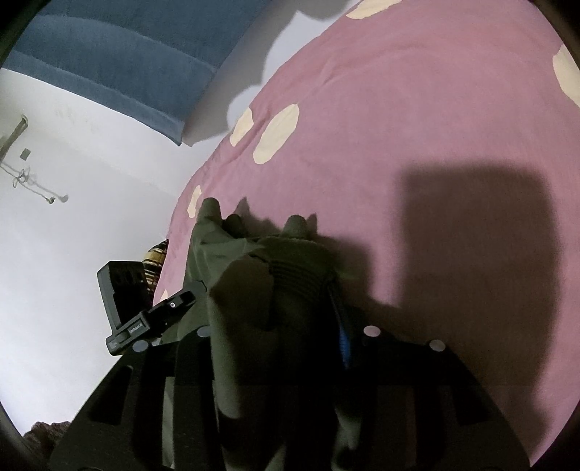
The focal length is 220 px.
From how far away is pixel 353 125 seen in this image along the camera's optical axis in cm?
15.1

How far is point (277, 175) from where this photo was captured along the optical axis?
225 millimetres

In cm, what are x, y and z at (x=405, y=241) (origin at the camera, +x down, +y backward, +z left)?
(0.3, -9.5, -5.4)

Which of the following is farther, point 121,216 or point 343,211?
point 121,216

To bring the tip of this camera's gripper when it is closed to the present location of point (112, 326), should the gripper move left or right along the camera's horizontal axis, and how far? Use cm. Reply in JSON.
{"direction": "left", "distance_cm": 20.5}

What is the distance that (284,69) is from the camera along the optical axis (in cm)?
32.2

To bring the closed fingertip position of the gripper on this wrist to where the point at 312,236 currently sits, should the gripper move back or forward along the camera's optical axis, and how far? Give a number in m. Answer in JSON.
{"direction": "forward", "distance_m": 0.024}

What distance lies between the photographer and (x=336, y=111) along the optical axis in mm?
173

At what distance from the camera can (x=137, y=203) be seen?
1.147 m

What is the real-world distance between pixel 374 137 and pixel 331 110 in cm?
7.2

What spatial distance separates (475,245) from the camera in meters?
0.066

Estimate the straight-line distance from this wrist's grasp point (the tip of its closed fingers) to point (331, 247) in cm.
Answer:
3.8

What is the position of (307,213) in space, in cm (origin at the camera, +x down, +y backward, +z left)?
(-1.6, -16.7, -1.2)

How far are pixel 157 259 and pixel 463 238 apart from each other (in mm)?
1017

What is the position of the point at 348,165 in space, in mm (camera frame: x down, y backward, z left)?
(-48, -144, -40)

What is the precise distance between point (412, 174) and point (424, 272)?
53 mm

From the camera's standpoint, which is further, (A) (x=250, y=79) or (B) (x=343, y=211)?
(A) (x=250, y=79)

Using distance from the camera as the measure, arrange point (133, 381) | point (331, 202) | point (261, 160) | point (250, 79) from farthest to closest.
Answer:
point (250, 79), point (261, 160), point (331, 202), point (133, 381)

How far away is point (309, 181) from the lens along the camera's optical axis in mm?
177

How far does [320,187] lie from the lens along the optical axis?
16.4 cm

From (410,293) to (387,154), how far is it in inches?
3.23

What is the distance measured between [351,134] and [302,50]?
0.293m

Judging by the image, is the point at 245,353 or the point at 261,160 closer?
the point at 245,353

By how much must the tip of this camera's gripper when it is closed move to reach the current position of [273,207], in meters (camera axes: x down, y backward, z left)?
(-0.063, -0.084, 0.018)

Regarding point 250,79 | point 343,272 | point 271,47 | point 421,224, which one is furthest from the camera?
point 250,79

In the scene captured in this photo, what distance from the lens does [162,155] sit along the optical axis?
3.072 ft

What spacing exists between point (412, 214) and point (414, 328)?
0.053 metres
